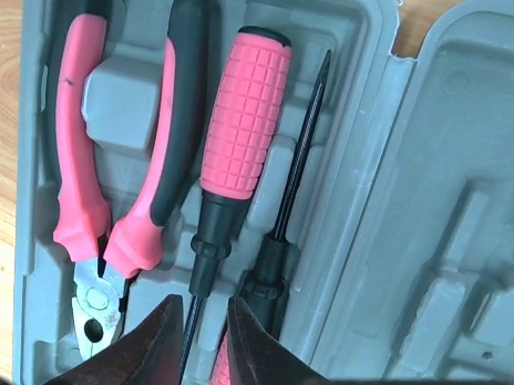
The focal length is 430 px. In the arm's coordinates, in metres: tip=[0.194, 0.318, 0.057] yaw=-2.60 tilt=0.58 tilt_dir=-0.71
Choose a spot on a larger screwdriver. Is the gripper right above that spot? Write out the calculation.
Larger screwdriver: pixel (261, 292)
Where the gripper would land: (220, 278)
Gap right in the image ≈ 0.017 m
Gap up in the image ≈ -0.002 m
Image right, in the arm's axes = (cos(yaw), sin(yaw)) = (cos(-2.60), sin(-2.60)) = (-0.857, -0.516)
Image up, in the arm's axes = (-sin(yaw), cos(yaw)) = (0.516, -0.857)
Move = gap right * image right + gap up * image up = 0.017 * (-0.857, -0.516) + (-0.002) * (0.516, -0.857) = (-0.016, -0.007) m
New position = tip + move = (0.194, 0.318) + (-0.016, -0.007) = (0.178, 0.311) m
Distance to move = sqrt((-0.016)^2 + (-0.007)^2) = 0.017 m
Lined up (within 0.02 m)? 0.017 < 0.02, so yes
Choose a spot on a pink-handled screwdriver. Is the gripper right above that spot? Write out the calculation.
Pink-handled screwdriver: pixel (254, 77)
Where the gripper would land: (220, 278)
Gap right in the image ≈ 0.013 m
Gap up in the image ≈ 0.075 m
Image right, in the arm's axes = (cos(yaw), sin(yaw)) = (cos(-2.60), sin(-2.60)) = (-0.857, -0.516)
Image up, in the arm's axes = (-sin(yaw), cos(yaw)) = (0.516, -0.857)
Move = gap right * image right + gap up * image up = 0.013 * (-0.857, -0.516) + 0.075 * (0.516, -0.857) = (0.028, -0.071) m
New position = tip + move = (0.194, 0.318) + (0.028, -0.071) = (0.222, 0.247) m
Distance to move = sqrt(0.028^2 + (-0.071)^2) = 0.076 m
Lined up (within 0.02 m)? 0.076 >= 0.02, so no
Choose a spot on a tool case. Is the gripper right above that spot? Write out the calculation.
Tool case: pixel (433, 231)
Where the gripper would land: (220, 278)
Gap right in the image ≈ 0.081 m
Gap up in the image ≈ 0.022 m
Image right, in the arm's axes = (cos(yaw), sin(yaw)) = (cos(-2.60), sin(-2.60)) = (-0.857, -0.516)
Image up, in the arm's axes = (-sin(yaw), cos(yaw)) = (0.516, -0.857)
Move = gap right * image right + gap up * image up = 0.081 * (-0.857, -0.516) + 0.022 * (0.516, -0.857) = (-0.058, -0.061) m
New position = tip + move = (0.194, 0.318) + (-0.058, -0.061) = (0.136, 0.257) m
Distance to move = sqrt((-0.058)^2 + (-0.061)^2) = 0.084 m
Lined up (within 0.02 m)? 0.084 >= 0.02, so no
